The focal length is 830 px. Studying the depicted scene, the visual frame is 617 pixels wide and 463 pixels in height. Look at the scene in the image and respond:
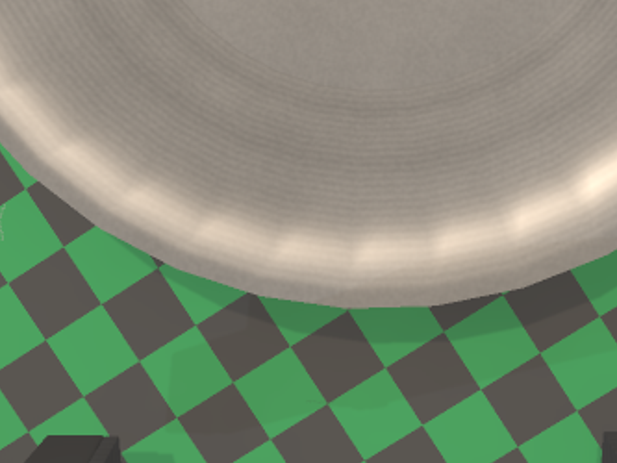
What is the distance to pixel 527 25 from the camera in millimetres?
128

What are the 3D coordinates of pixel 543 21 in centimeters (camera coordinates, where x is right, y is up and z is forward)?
(3.7, 3.3, 12.8)

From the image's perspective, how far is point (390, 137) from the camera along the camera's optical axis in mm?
128

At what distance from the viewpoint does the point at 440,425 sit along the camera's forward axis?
0.14 metres

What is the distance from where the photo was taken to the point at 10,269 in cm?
14.6

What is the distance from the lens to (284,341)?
5.61 inches

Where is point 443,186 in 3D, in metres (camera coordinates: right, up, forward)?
(0.020, 0.007, 0.124)

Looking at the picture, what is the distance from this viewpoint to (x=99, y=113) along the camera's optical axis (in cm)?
12.6

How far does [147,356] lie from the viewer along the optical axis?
5.73 inches

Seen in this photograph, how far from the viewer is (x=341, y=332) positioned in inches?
5.56

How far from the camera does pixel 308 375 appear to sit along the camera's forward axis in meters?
0.14
